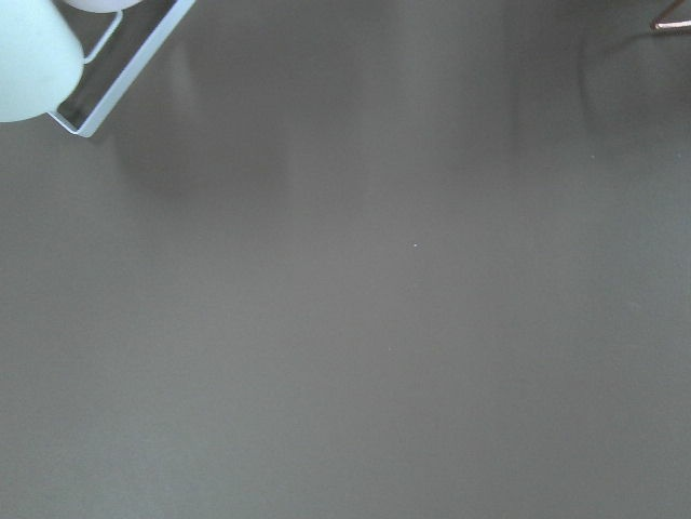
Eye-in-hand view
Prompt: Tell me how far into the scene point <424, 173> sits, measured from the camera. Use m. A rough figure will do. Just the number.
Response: 0.35

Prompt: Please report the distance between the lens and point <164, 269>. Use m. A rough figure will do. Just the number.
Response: 0.37

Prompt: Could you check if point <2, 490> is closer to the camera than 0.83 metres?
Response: yes

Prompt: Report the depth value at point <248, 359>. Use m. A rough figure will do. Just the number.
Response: 0.36

